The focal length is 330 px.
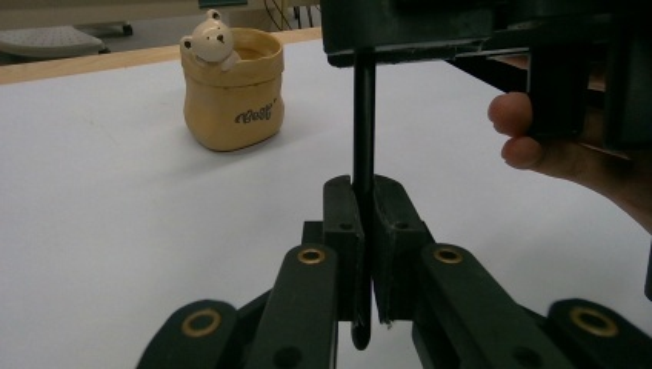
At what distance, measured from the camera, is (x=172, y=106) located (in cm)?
32.3

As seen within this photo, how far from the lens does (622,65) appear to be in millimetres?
110

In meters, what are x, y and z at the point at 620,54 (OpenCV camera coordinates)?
(0.098, -0.042, 0.109)

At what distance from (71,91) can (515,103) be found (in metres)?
0.378

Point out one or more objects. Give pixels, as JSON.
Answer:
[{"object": "thin black makeup brush", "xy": [363, 131]}]

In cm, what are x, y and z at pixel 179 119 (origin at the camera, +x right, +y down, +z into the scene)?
(-13.5, -5.9, 30.8)

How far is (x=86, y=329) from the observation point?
0.166 m

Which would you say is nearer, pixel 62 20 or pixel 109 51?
pixel 62 20

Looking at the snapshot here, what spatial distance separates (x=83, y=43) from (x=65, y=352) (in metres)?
1.784

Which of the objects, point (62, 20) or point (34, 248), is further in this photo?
point (62, 20)

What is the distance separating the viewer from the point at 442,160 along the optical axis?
12.16 inches

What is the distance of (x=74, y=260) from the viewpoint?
7.60 inches

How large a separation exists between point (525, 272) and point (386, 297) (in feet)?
0.630

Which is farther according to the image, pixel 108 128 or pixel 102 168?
pixel 108 128

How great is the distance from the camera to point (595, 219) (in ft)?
0.892

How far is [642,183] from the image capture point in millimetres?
143

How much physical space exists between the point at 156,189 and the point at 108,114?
0.382ft

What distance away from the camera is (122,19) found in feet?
3.988
